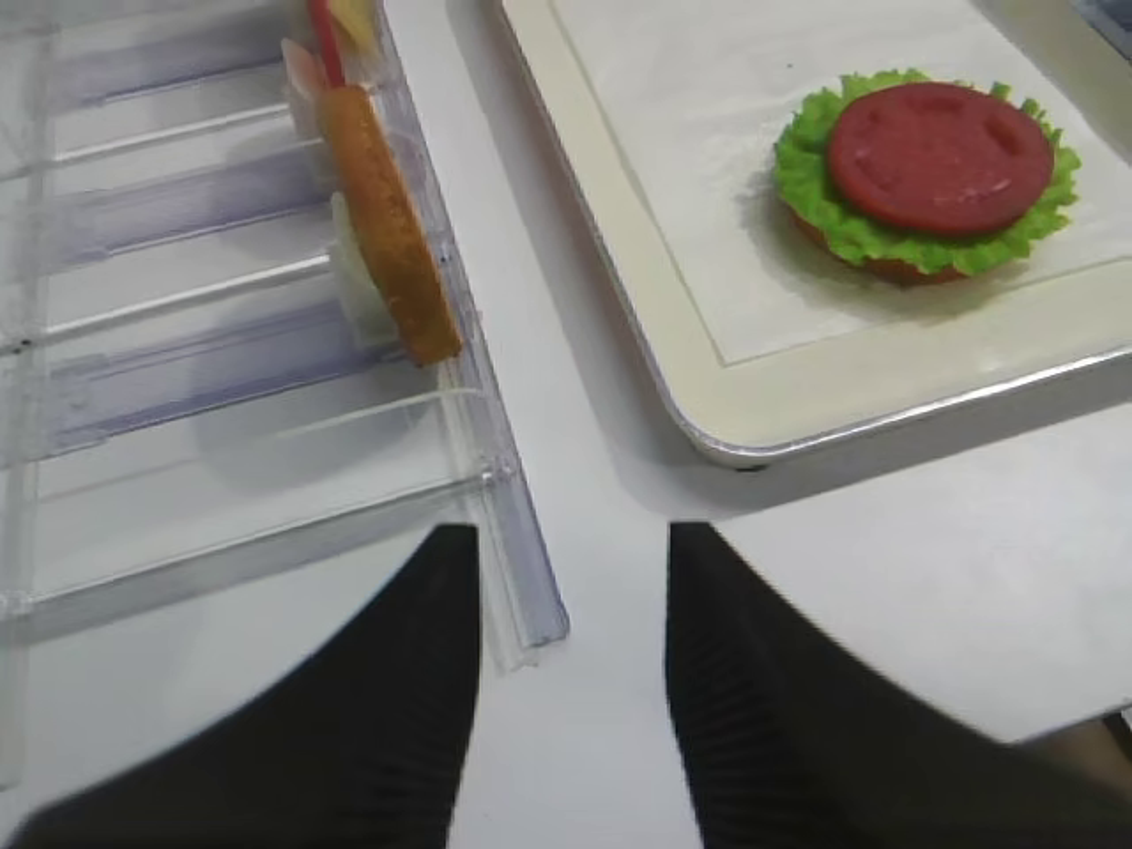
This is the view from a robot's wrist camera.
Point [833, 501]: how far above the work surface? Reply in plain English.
It's 0 cm up.

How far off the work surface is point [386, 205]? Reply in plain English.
It's 9 cm up.

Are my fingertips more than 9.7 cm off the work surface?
Yes.

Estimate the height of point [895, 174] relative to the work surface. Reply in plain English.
It's 3 cm up.

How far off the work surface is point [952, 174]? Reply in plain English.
Its height is 3 cm.

